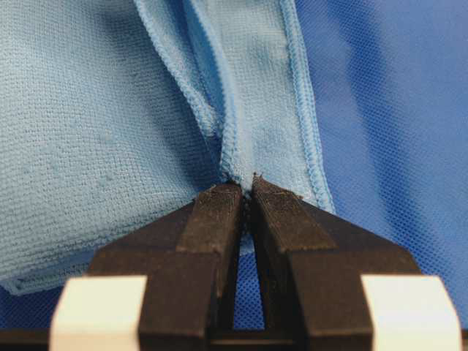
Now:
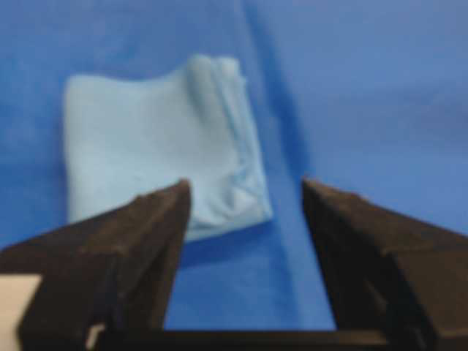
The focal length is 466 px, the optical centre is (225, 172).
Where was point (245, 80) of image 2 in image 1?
out of view
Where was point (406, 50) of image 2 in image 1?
out of view
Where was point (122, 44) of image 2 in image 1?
out of view
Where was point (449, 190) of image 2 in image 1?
out of view
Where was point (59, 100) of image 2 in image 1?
out of view
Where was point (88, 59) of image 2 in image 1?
out of view
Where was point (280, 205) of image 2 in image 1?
[354, 211]
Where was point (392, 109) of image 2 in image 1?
out of view
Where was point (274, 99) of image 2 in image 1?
[344, 12]
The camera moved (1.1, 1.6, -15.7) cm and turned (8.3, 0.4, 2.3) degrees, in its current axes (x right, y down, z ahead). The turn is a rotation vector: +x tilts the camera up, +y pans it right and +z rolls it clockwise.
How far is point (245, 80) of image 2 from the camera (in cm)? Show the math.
Same point in image 1: out of view, so can't triangulate
Depth by eye ≈ 38.1 cm
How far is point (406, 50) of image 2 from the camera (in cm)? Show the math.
Same point in image 1: out of view, so can't triangulate
Depth by eye ≈ 39.0 cm
